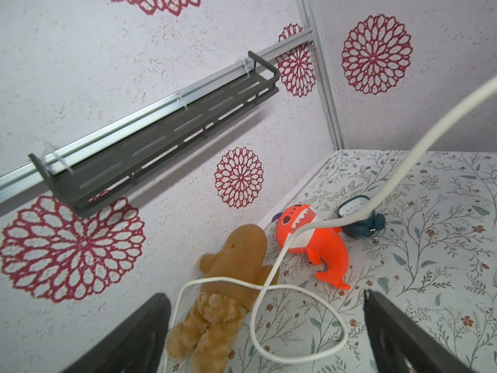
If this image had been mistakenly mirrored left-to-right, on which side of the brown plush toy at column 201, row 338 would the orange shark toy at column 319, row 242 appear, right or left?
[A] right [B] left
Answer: B
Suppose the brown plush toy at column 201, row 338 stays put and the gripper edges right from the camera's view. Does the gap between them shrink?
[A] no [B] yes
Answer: A
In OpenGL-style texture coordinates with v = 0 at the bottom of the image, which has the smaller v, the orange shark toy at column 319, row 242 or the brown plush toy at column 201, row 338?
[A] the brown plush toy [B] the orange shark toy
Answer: A
